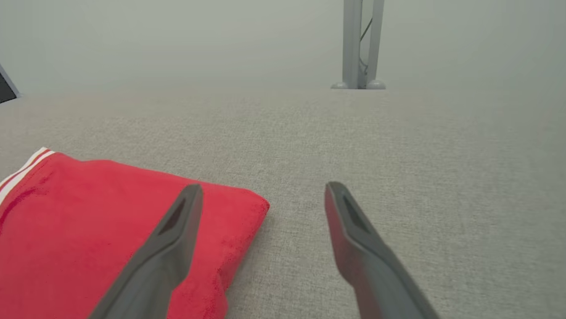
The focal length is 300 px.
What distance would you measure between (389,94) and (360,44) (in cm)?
30.5

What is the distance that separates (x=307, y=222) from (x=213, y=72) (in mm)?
585

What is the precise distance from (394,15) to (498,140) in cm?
39.5

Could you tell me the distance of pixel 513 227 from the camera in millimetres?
207

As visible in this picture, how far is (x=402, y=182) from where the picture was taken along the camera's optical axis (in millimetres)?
245

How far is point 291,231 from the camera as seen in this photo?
21.7 cm

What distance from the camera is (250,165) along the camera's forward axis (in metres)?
0.275

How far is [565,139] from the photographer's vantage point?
0.276 m

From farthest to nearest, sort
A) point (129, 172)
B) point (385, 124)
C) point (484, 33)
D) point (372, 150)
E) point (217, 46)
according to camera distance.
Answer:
point (217, 46) > point (484, 33) > point (385, 124) > point (372, 150) > point (129, 172)

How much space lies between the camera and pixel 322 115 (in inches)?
13.34

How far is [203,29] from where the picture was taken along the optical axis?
0.659m

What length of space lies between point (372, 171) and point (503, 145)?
119 mm

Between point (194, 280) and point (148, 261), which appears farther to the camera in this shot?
point (194, 280)

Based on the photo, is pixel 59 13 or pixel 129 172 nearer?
pixel 129 172

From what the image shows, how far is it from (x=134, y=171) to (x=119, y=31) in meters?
0.620

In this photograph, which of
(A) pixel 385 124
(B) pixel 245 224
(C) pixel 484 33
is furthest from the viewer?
(C) pixel 484 33

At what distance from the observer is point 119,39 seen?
27.78 inches

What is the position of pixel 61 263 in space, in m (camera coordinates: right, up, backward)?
(-0.133, -0.063, -0.169)

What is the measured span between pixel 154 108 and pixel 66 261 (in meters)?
0.267

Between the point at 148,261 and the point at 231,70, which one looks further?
the point at 231,70

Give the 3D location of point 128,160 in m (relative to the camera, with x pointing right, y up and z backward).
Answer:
(-0.159, -0.001, -0.301)

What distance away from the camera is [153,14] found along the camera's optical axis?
0.657 metres

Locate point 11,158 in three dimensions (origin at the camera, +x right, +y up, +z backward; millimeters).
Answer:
(-333, 2, -342)
